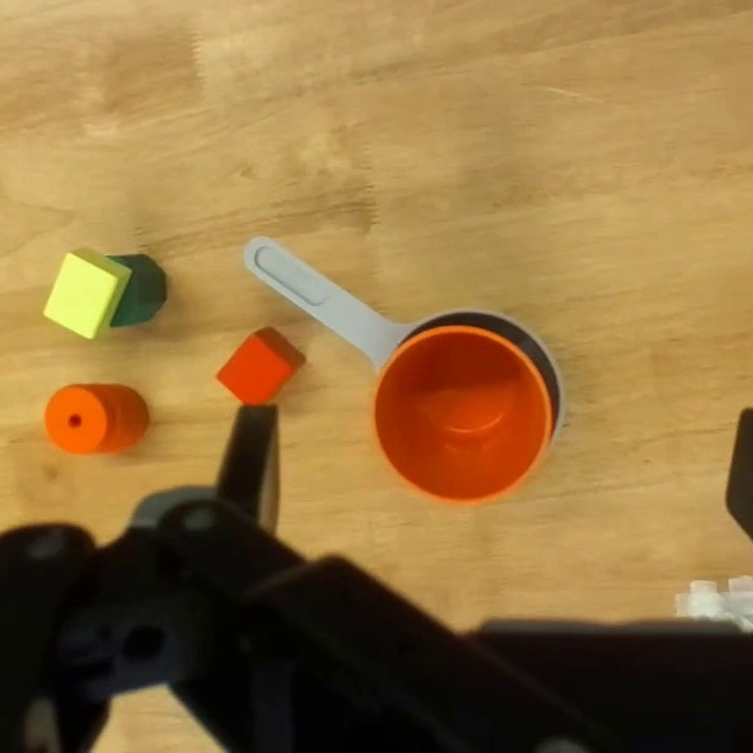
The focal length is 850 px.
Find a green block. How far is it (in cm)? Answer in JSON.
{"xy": [143, 298], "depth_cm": 44.4}
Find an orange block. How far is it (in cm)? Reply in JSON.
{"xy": [262, 366], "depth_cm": 43.3}
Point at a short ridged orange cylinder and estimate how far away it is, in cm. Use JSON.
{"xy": [96, 418], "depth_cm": 44.3}
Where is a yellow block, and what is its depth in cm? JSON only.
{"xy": [92, 279], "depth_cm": 40.9}
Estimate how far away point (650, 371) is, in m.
0.435
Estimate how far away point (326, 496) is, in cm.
47.1
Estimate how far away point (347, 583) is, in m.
0.094
